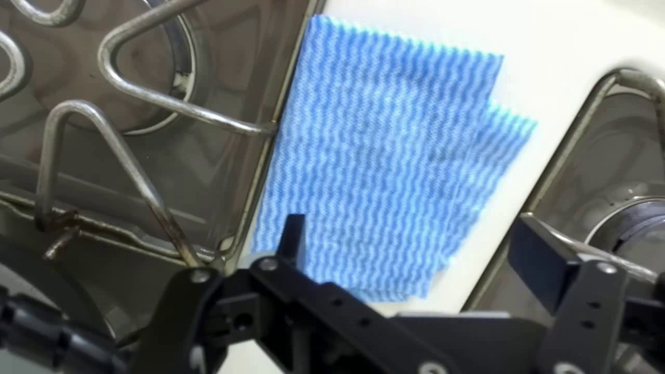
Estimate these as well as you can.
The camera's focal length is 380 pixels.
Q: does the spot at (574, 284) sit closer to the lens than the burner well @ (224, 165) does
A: Yes.
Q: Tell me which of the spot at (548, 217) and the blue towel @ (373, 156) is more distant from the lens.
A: The spot at (548, 217) is further.
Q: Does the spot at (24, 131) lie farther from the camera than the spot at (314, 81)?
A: Yes.
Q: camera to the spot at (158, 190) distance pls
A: 27.2 cm, roughly.
